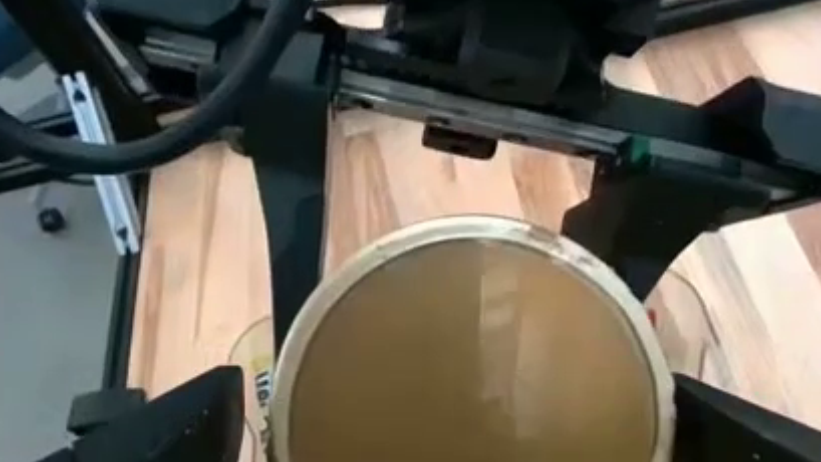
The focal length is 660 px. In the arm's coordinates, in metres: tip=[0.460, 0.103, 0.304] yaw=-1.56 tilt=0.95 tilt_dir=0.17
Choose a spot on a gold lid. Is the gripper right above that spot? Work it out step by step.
Gold lid: pixel (472, 410)
Where the gripper would land: (453, 397)
Error right in the image ≈ 0.004 m
Error up in the image ≈ -0.007 m
Image right, in the arm's axes = (cos(yaw), sin(yaw)) = (cos(-1.56), sin(-1.56)) = (0.011, -1.000)
Image up, in the arm's axes = (-sin(yaw), cos(yaw)) = (1.000, 0.011)
Move = error right · image right + error up · image up = 0.004 · (0.011, -1.000) + (-0.007) · (1.000, 0.011) = (-0.007, -0.004) m
Goal = tip + move = (0.460, 0.103) + (-0.007, -0.004) = (0.453, 0.099) m
Length of the move = √((-0.007)² + (-0.004)²) = 0.008 m
Lined up (within 0.02 m)? 0.008 < 0.02, so yes
